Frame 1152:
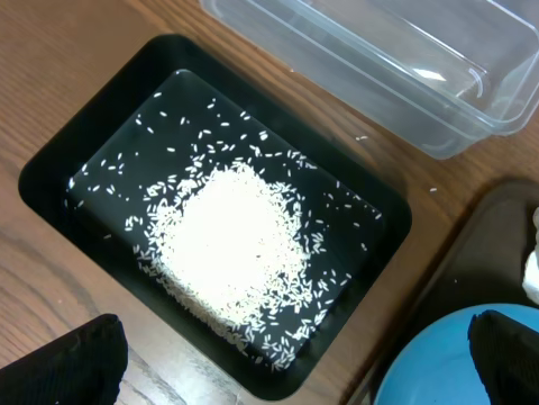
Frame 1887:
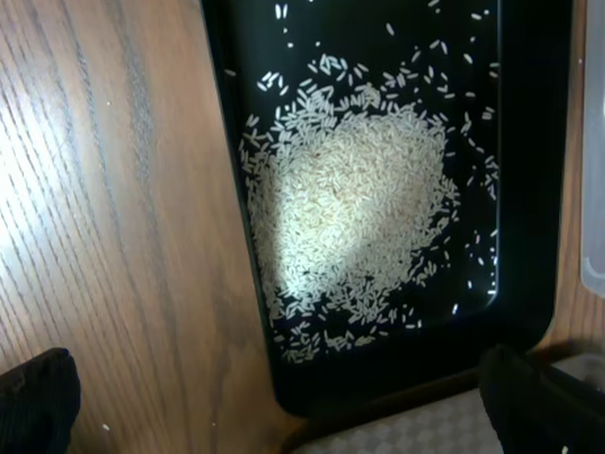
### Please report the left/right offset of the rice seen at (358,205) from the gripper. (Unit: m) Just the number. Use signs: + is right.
0.051

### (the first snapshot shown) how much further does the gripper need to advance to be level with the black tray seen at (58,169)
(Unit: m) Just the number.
0.216

